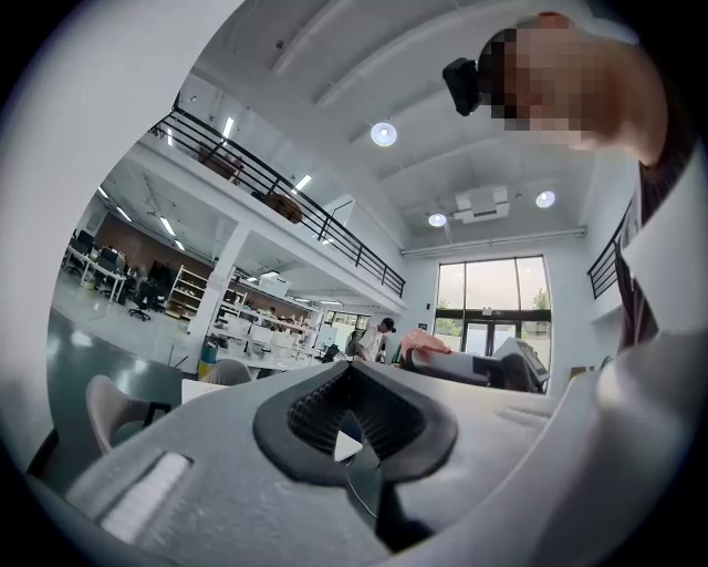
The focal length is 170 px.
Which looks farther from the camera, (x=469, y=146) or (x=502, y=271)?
(x=502, y=271)

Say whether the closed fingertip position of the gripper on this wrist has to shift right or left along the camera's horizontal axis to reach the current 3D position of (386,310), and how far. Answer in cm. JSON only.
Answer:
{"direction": "right", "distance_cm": 116.8}

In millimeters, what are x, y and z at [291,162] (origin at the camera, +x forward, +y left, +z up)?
(4439, 1879, 3725)

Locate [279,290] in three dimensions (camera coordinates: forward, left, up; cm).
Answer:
(281.9, 127.6, -17.5)

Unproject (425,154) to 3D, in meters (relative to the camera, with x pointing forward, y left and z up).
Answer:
(3.723, -2.025, 3.468)

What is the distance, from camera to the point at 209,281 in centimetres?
194.0

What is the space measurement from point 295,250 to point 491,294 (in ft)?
18.490

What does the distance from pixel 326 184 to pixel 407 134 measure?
286.3 cm

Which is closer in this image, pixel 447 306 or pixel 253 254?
pixel 253 254

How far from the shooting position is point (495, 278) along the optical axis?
439.9 centimetres

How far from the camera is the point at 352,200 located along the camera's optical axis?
482.6 centimetres

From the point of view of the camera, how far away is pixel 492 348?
147.10 inches

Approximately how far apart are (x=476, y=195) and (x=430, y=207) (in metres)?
1.673

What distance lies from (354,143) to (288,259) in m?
3.764

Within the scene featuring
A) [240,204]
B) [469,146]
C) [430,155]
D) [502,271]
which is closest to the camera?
[240,204]

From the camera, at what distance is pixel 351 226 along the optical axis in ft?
14.993

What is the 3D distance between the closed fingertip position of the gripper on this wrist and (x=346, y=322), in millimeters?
7315

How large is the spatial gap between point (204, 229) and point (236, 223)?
5.994ft

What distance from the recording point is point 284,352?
3.604 metres

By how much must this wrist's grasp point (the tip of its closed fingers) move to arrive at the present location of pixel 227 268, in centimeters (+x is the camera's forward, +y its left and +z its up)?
(202.0, 183.3, 23.4)

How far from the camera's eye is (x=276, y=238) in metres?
2.697

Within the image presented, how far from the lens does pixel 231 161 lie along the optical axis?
229.4cm

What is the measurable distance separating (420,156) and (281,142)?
3976 millimetres

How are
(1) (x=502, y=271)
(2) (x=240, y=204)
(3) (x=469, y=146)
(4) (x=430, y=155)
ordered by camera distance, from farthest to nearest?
1. (1) (x=502, y=271)
2. (4) (x=430, y=155)
3. (3) (x=469, y=146)
4. (2) (x=240, y=204)

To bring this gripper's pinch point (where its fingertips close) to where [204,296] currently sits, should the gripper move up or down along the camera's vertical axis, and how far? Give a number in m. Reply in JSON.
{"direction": "down", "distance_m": 0.161}

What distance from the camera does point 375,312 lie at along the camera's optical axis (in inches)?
250.37
